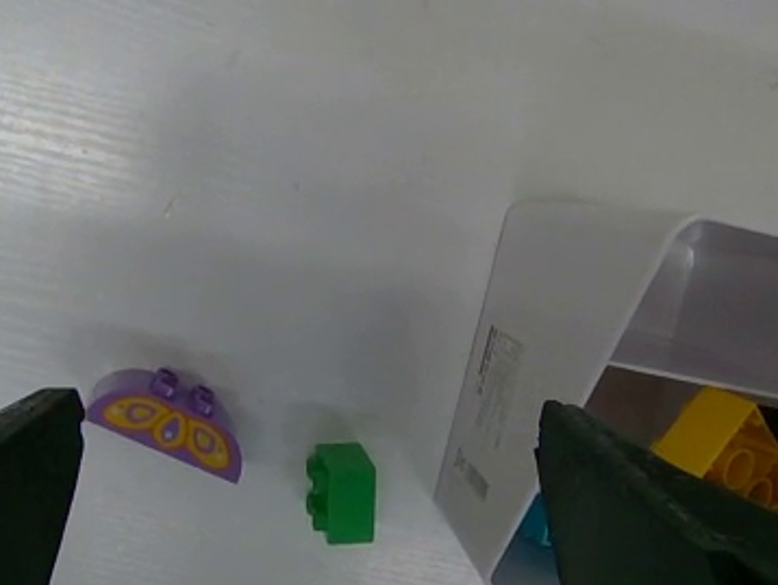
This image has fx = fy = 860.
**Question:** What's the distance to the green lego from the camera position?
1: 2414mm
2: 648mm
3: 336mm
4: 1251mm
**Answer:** 3: 336mm

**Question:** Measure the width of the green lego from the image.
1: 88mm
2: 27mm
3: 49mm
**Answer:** 2: 27mm

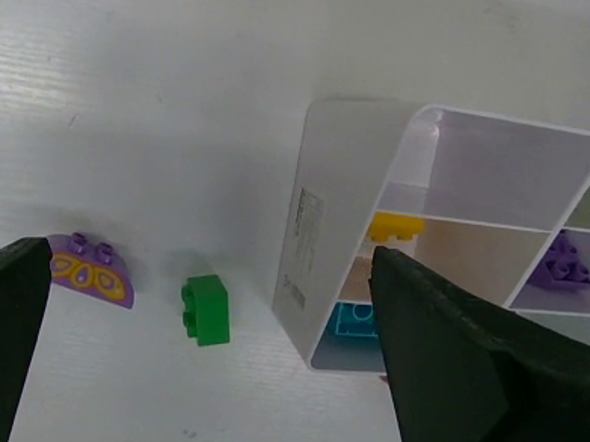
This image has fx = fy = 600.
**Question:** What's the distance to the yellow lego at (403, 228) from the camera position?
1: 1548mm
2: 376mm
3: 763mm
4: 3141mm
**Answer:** 2: 376mm

